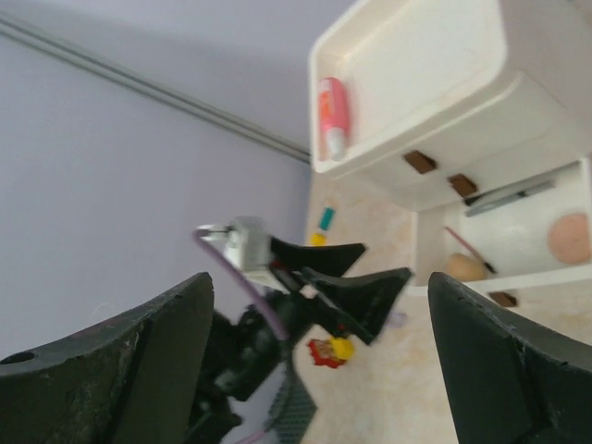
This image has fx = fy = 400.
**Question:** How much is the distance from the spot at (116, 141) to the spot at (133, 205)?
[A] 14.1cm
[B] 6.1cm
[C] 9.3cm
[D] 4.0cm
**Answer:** A

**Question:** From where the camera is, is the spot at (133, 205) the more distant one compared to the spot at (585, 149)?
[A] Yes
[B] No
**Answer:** A

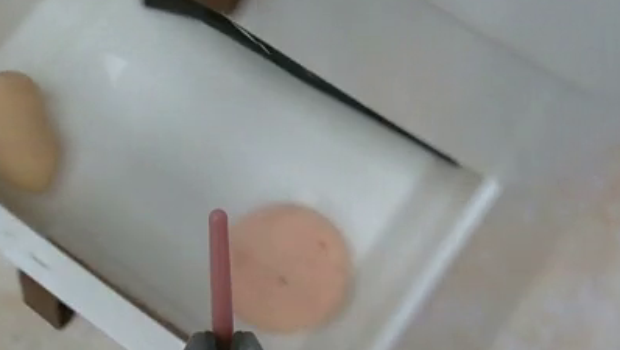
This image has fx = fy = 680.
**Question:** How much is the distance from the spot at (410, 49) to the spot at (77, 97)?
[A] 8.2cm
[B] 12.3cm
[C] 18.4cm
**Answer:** C

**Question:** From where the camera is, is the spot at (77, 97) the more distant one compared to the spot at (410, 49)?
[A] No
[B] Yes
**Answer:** B

